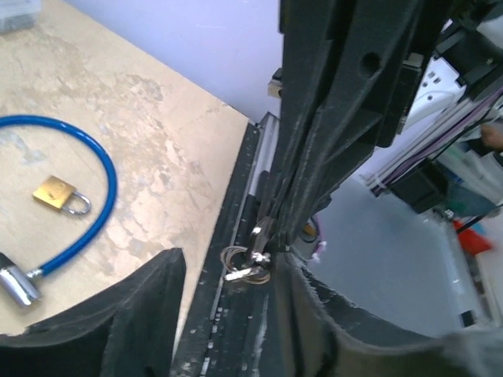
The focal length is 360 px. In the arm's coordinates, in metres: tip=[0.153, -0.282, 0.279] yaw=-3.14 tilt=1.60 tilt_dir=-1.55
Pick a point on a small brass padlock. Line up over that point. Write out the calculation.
Small brass padlock: at (55, 192)
Going straight down, the gripper lands: below the image
Gap right in the image ≈ -0.105 m
Gap up in the image ≈ 0.204 m
Image right, in the arm's axes = (cos(yaw), sin(yaw)) = (cos(-3.14), sin(-3.14)) = (-1.000, -0.002)
Image up, in the arm's axes = (-sin(yaw), cos(yaw)) = (0.002, -1.000)
Move = gap right · image right + gap up · image up = -0.105 · (-1.000, -0.002) + 0.204 · (0.002, -1.000) = (0.105, -0.204) m
Target = tip + move = (0.153, -0.282) + (0.105, -0.204) = (0.258, -0.486) m
Length of the move = √(0.105² + (-0.204)²) = 0.229 m
Lined up to begin with (within 0.02 m)? 0.229 ≥ 0.02, so no
